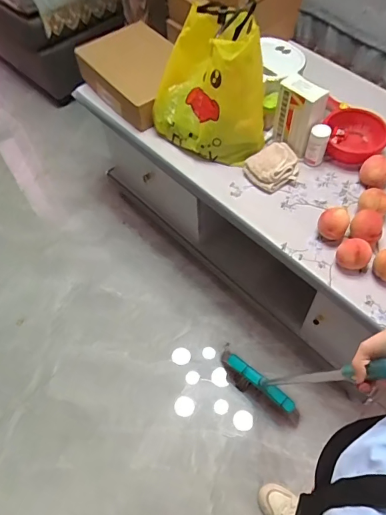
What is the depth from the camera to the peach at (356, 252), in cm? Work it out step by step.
Edge pixels: (335, 254), (372, 254)
Real size parallel to the image plane ≈ 8.5 cm
Size in the image = 372 - 335 = 37 px
Focal length ≈ 390 px
Distance from the camera = focal length · real size / size in the image = 390 · 8.5 / 37 = 89.6 cm
